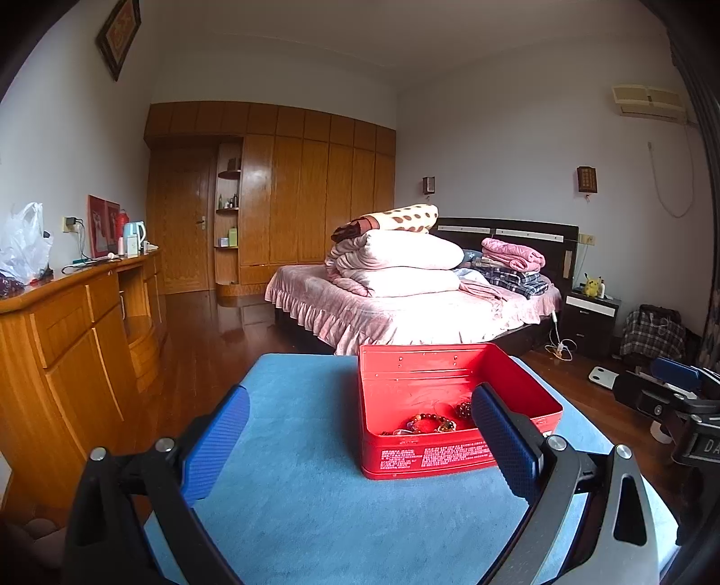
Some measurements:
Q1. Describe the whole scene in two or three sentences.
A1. This is a bedroom with a large bed piled with folded bedding, a wall of built-in cabinets and a long cabinet on the left. In the foreground, dark gripper jaws with blue pads are on either side of the view, in front of an open container on a covered table. An air conditioner and a small lamp are mounted on the right-hand wall.

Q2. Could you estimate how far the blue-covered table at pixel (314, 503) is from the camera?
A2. Looks like 22.1 centimetres.

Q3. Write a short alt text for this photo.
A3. A gripper reaches toward an open box holding beaded jewelry in a bedroom.

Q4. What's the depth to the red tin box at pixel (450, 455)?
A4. 25.0 centimetres.

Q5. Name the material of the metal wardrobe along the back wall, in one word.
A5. Wood, not metal.

